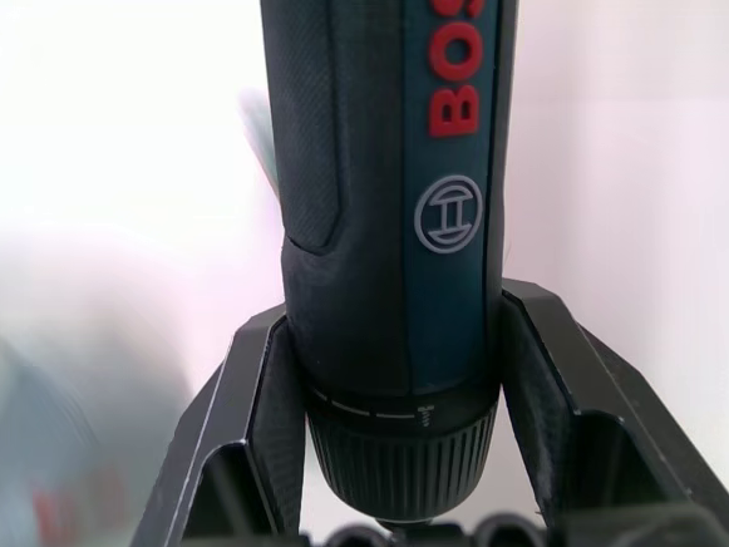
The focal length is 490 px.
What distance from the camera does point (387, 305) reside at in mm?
68

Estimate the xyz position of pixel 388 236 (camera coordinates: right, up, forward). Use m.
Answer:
(0.003, 0.005, 0.063)

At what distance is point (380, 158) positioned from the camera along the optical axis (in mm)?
60

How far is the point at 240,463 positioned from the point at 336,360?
2.0 cm

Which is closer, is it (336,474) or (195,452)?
(195,452)

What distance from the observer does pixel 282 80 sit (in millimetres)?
62

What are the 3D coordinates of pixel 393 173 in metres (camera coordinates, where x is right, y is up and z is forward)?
(0.004, 0.012, 0.060)

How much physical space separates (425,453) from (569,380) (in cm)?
2.8

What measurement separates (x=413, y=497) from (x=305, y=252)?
0.160 ft

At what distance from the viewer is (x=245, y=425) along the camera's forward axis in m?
0.06

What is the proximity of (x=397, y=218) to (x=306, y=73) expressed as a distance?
0.069 feet

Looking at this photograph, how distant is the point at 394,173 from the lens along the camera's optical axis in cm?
6.0

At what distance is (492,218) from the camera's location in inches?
2.69

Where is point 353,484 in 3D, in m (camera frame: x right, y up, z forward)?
(-0.002, -0.038, 0.088)

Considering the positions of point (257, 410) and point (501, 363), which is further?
point (501, 363)

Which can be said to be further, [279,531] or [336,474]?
[336,474]

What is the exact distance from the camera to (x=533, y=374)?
0.07 metres

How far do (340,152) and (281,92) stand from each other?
12mm

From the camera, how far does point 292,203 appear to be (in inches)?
2.67

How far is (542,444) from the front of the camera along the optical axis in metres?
0.07
